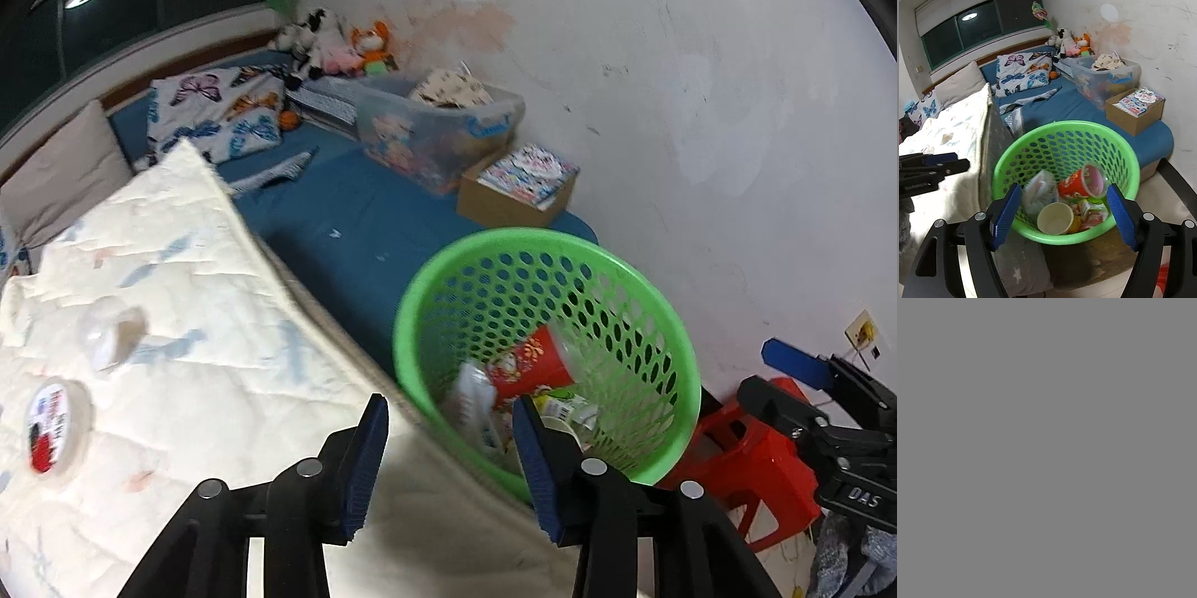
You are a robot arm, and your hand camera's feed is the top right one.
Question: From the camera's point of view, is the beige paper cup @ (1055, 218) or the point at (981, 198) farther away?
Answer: beige paper cup @ (1055, 218)

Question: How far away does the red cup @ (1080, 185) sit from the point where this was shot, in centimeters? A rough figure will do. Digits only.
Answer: 32

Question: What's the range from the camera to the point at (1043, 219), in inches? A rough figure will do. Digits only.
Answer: 11

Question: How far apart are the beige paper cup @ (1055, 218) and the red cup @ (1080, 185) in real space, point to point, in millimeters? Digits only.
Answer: 90

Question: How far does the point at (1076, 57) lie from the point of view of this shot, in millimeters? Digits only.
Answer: 1181

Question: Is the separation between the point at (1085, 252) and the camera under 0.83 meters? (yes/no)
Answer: yes

